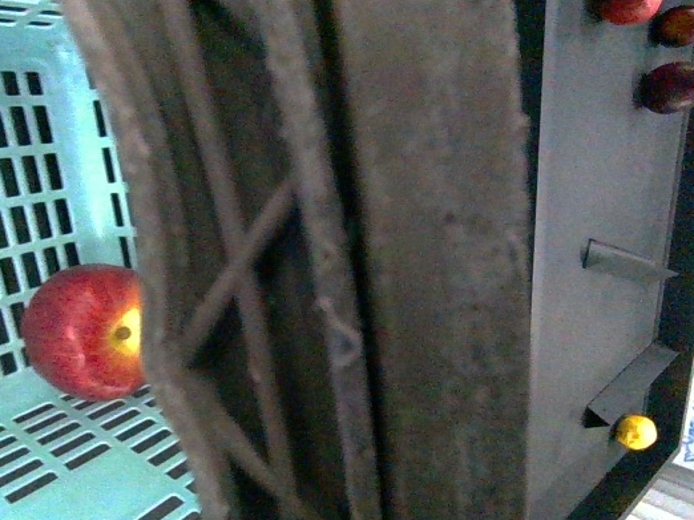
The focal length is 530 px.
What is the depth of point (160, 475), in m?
0.252
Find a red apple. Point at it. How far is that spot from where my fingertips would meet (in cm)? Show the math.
Where the fingertips would meet: at (317, 426), depth ≈ 10.2 cm
Red apple: at (87, 331), depth ≈ 26.4 cm
Ahead = object depth − fingertip depth = 26.4 − 10.2 = 16.2 cm
Right of the fingertips ≈ -10.0 cm
Down from the fingertips ≈ -1.3 cm
Straight-line distance = √(ahead² + right² + down²) = √(16.2² + (-10.0)² + (-1.3)²) = 19.1 cm
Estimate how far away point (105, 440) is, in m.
0.266
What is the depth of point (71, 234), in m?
0.308
